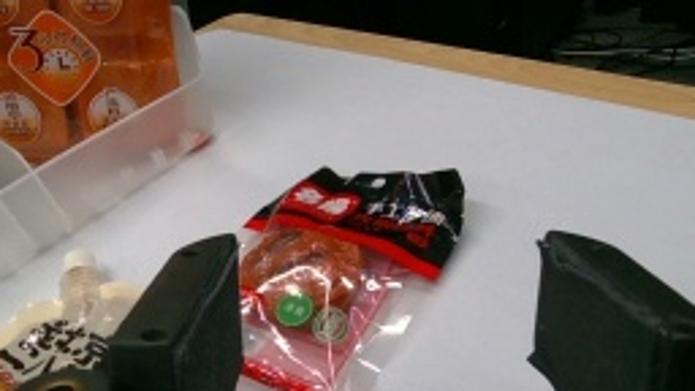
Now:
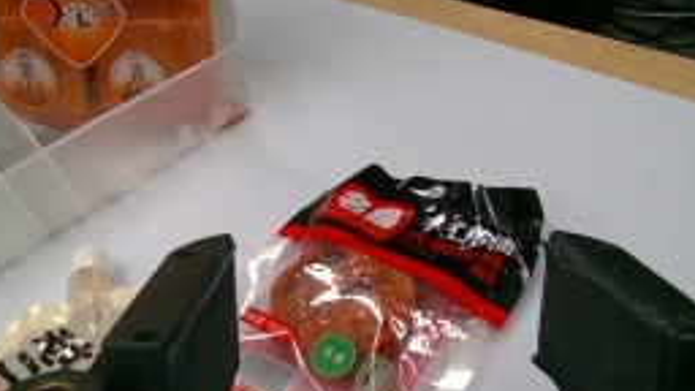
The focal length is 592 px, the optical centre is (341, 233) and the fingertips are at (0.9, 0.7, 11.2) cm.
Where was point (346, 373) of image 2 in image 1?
[305, 321]
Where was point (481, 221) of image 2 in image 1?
[415, 200]
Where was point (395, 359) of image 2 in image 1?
[346, 309]
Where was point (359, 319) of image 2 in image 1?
[314, 280]
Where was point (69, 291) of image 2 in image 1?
[61, 289]
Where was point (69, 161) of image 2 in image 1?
[55, 183]
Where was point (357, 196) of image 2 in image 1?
[310, 192]
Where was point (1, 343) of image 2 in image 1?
[2, 335]
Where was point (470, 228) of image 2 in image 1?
[407, 207]
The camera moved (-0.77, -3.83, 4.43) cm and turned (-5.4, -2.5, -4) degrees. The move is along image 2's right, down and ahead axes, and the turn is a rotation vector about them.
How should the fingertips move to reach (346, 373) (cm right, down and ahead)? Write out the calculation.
Match in image 1: (305, 321)
Lens distortion: small
Without the rotation = (305, 321) rotated by (5.4, 2.5, 4) degrees = (327, 263)
Shift in y = 263 - 373 = -110 px
Pixels from centre = 263 - 233 = 30 px
Depth = (focal length · move down - pixels from centre · move ahead) / shift = (592 · (-3.83) - 30 · 4.43) / (-110) = (-2267.36 - 132.9) / (-110) = -2400.26 / (-110) = 21.8 cm
Right of the camera = (x - centre x) · depth / focal length = (346 - 341) · 21.8 / 592 = 0.2 cm
Down from the camera = (y - centre y) · depth / focal length = (373 - 233) · 21.8 / 592 = 5.2 cm
From the fingertips = (right, down, depth) - fingertips = (0.2, 5.2, 21.8) - (0.9, 0.7, 11.2) = (-0.7, 4.5, 10.6) cm
Between the fingers? no
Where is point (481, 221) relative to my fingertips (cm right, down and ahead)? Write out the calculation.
Match in image 1: (415, 200)
Lens distortion: small
Without the rotation = (415, 200) rotated by (5.4, 2.5, 4) degrees = (446, 149)
Shift in y = 149 - 221 = -72 px
Pixels from centre = 149 - 233 = -84 px
Depth = (focal length · move down - pixels from centre · move ahead) / shift = (592 · (-3.83) - (-84) · 4.43) / (-72) = (-2267.36 - (-372.12)) / (-72) = -1895.24 / (-72) = 26.3 cm
Right of the camera = (x - centre x) · depth / focal length = (481 - 341) · 26.3 / 592 = 6.2 cm
Down from the camera = (y - centre y) · depth / focal length = (221 - 233) · 26.3 / 592 = -0.5 cm
From the fingertips = (right, down, depth) - fingertips = (6.2, -0.5, 26.3) - (0.9, 0.7, 11.2) = (5.3, -1.2, 15.1) cm
Between the fingers? no
